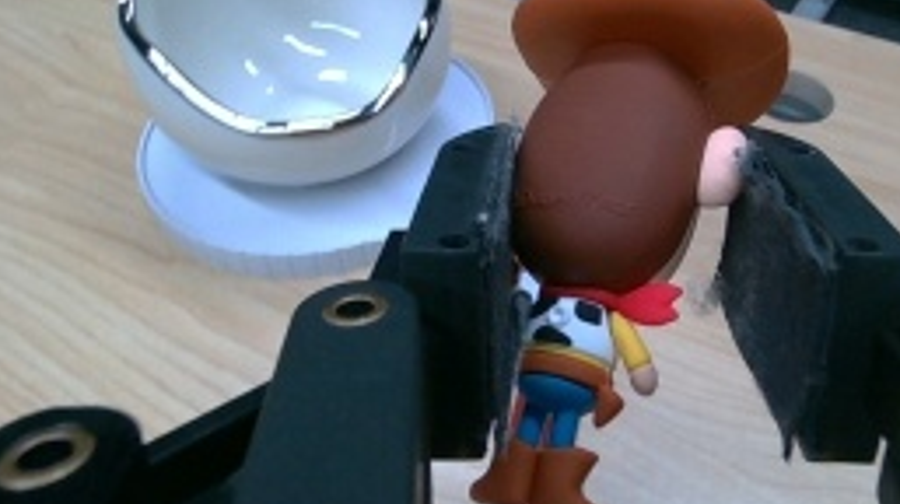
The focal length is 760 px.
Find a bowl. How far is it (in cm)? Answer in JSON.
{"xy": [285, 43], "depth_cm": 36.6}
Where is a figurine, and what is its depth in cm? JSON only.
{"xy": [649, 47], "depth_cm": 10.8}
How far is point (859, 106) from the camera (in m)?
0.418
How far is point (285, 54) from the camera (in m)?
0.366
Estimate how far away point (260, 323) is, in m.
0.302
